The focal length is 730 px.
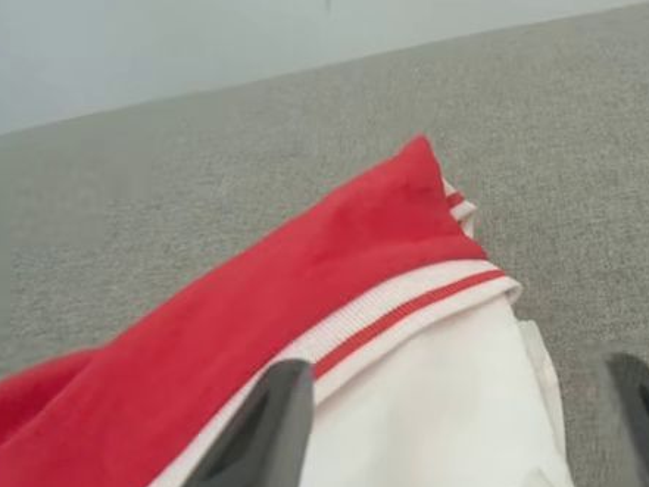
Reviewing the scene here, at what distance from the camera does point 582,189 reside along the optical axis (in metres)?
0.236

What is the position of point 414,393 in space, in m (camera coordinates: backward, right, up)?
(-0.156, 0.019, -0.033)

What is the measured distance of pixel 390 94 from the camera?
351mm

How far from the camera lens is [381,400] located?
0.514 ft

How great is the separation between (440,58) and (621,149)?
152 mm

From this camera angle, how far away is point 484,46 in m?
0.378

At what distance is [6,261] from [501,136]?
0.205 m

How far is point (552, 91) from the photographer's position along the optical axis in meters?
0.303

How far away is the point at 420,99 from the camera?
13.16 inches

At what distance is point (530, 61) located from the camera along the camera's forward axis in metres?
0.341

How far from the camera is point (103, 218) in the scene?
1.060 feet

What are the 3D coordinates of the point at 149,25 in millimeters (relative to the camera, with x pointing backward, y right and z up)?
(-630, -135, 173)

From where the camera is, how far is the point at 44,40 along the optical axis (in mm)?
653

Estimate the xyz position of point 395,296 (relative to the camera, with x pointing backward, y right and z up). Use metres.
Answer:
(-0.169, 0.017, -0.012)
